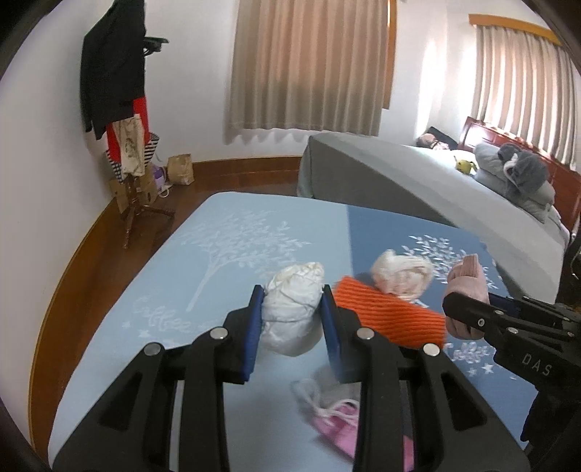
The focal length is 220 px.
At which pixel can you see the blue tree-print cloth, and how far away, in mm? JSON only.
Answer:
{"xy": [225, 261], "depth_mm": 279}

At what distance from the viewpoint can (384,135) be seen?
225.6 cm

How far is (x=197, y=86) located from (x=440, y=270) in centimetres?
202.2

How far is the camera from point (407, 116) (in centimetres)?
219.1

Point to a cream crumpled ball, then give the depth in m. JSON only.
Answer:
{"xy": [401, 277], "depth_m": 0.222}

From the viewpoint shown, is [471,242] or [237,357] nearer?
[237,357]

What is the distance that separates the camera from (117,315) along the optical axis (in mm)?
183

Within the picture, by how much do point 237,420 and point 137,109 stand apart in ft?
4.425

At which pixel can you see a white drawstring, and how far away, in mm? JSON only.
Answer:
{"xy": [329, 413], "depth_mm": 121}

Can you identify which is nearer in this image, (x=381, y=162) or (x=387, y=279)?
(x=387, y=279)

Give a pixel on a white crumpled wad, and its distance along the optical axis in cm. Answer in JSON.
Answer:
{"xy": [293, 308], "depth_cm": 10.6}

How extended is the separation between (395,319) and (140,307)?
0.274m

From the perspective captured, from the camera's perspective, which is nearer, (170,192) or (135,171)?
(135,171)

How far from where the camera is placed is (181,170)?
1690mm

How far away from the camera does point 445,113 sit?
7.085ft

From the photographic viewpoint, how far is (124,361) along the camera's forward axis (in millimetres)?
143

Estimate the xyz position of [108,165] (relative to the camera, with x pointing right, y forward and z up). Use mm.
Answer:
(-1243, 1059, 491)

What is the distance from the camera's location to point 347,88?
5.675ft

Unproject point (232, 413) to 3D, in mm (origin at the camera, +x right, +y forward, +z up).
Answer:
(-47, 130, -137)

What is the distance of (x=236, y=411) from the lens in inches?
5.22

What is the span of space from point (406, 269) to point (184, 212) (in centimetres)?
150.3
